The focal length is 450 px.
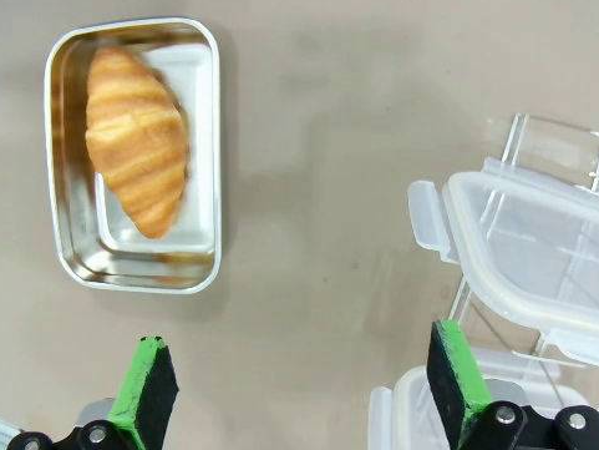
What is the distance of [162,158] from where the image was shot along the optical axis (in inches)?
12.06

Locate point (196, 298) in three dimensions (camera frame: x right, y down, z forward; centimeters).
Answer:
(-8.6, 6.1, 36.6)

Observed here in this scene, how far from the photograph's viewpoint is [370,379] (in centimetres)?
37.2

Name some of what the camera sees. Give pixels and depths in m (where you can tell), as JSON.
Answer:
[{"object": "small rectangular stainless-steel pan", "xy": [138, 281], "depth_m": 0.353}, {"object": "golden-brown ridged croissant", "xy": [138, 157], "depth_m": 0.299}, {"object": "clear plastic snap-on lid", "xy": [554, 271]}]

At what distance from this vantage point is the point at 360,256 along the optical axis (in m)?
0.348

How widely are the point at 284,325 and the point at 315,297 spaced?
0.119 feet

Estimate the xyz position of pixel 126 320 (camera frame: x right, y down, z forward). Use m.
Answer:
(-0.154, 0.084, 0.374)

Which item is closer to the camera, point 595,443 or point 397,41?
point 595,443

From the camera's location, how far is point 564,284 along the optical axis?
343 millimetres

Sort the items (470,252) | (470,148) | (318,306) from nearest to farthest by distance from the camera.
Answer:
1. (470,252)
2. (470,148)
3. (318,306)

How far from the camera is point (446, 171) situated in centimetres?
32.9

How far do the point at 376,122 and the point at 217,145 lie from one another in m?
0.118

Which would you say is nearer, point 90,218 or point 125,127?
point 125,127

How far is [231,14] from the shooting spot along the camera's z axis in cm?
31.4

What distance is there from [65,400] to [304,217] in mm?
315

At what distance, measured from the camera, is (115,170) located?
0.973ft

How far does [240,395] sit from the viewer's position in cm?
38.3

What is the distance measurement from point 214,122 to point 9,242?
9.30 inches
